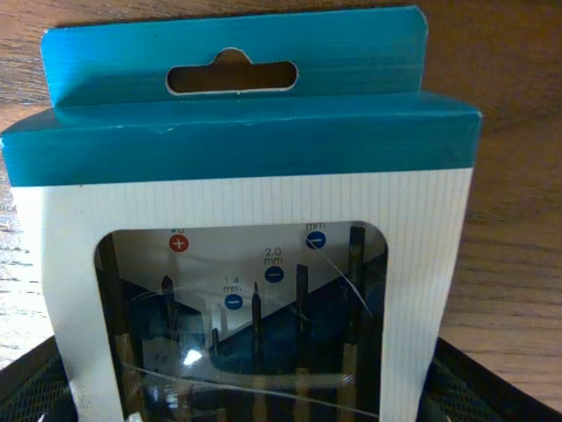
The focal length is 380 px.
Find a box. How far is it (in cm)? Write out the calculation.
Pixel: (240, 216)
Edges: (19, 213), (463, 213)
Size in the image = 463 - 19 = 444 px
Physical size ~ 7.4 cm
Distance from the camera = focal length * physical size / size in the image = 380 * 7.4 / 444 = 6.3 cm
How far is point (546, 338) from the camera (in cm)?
9.8
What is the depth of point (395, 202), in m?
0.061
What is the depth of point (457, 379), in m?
0.063
